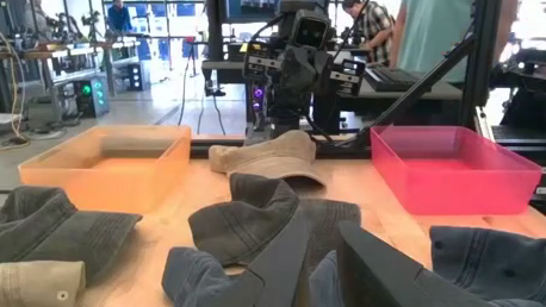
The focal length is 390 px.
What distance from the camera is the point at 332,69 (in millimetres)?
592

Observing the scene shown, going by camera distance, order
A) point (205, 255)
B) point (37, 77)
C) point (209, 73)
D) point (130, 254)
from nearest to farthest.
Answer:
point (205, 255)
point (130, 254)
point (209, 73)
point (37, 77)

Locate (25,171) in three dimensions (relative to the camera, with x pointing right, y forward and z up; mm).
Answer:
(-329, 516, -25)

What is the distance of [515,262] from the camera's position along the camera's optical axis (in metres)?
0.339

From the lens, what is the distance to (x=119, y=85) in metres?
5.415

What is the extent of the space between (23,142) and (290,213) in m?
4.495

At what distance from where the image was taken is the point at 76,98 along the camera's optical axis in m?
4.892

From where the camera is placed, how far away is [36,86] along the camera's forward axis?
4.688 metres

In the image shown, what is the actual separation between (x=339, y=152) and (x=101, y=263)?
0.499 meters

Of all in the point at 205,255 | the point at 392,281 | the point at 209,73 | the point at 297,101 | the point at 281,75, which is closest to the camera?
the point at 392,281

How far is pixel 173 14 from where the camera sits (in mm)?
5111

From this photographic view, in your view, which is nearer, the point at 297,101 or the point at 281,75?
the point at 281,75

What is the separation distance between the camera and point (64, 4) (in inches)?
188.59

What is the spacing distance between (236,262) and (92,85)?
511.6 centimetres

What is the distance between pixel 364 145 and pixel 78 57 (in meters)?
5.138

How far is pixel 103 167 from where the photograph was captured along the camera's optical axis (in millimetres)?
730

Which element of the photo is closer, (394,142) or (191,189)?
(191,189)

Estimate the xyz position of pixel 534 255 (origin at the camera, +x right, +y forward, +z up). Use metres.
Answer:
(0.231, 0.329, -0.090)

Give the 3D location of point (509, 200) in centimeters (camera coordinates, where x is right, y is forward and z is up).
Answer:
(32.6, 51.9, -6.5)

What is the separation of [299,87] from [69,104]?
16.392 feet

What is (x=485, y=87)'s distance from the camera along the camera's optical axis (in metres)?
0.719

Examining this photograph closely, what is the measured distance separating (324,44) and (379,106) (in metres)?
0.608

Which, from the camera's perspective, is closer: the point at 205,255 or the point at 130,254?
the point at 205,255
